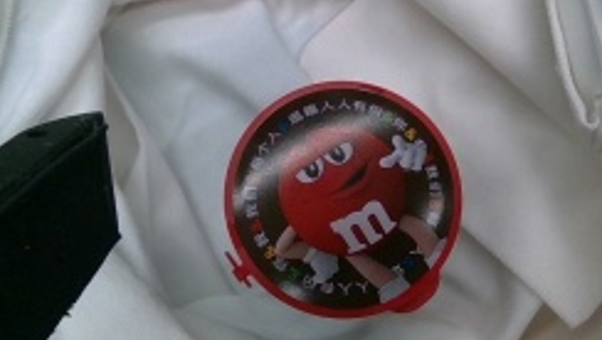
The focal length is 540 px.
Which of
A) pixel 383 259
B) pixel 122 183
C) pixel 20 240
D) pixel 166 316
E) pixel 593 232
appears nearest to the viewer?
pixel 20 240

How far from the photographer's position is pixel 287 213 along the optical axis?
0.467ft

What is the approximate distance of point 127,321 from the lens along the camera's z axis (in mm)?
165

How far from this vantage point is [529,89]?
0.196 metres

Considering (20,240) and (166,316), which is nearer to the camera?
(20,240)

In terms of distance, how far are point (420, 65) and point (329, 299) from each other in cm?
12.0

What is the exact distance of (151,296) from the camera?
0.564 ft

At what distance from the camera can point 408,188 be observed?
0.466ft

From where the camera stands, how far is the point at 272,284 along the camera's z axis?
14.2cm

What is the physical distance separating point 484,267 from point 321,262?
88mm

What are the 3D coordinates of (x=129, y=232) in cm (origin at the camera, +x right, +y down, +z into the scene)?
(-5.9, 2.1, 19.1)

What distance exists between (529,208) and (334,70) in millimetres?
96

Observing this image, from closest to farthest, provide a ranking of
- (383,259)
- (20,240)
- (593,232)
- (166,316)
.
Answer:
(20,240)
(383,259)
(166,316)
(593,232)

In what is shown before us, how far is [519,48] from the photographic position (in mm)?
189

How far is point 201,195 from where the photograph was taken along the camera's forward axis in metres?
0.230

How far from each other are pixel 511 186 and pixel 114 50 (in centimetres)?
17.6

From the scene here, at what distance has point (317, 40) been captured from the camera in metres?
0.231

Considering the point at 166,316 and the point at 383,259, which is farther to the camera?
the point at 166,316

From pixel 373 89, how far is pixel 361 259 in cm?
4.7

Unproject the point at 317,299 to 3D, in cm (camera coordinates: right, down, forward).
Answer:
(0.4, 3.3, 14.0)

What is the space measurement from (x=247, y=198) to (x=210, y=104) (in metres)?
0.100

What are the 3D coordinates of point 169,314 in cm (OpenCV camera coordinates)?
(-4.0, 4.3, 16.9)

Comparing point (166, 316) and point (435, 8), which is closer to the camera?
point (166, 316)
